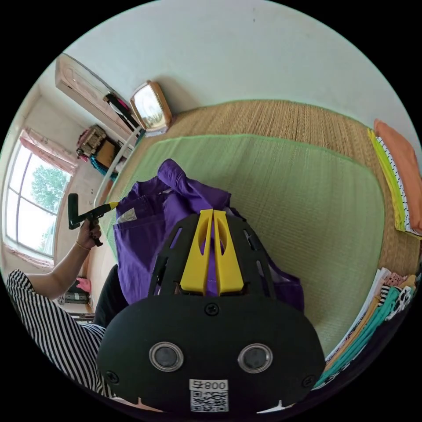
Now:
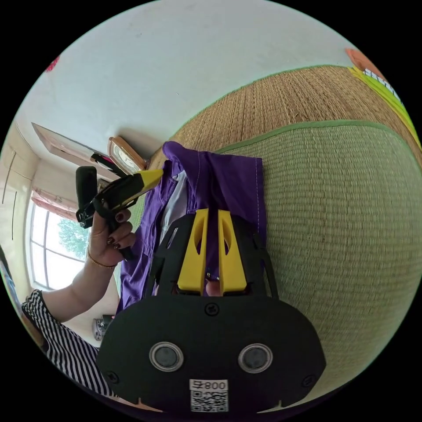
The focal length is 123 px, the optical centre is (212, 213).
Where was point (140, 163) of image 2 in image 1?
[167, 114]
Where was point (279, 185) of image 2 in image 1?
[316, 172]
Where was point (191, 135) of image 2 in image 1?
[246, 114]
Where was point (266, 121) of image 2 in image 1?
[311, 137]
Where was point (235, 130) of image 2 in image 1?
[291, 132]
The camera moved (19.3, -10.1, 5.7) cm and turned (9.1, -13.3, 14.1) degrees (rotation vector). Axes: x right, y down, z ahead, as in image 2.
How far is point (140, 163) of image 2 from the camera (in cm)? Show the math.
Same point in image 1: (167, 114)
Lens distortion: too large to triangulate
Depth ≈ 61.3 cm
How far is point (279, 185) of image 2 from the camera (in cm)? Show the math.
Same point in image 1: (316, 172)
Lens distortion: too large to triangulate
Depth ≈ 12.1 cm
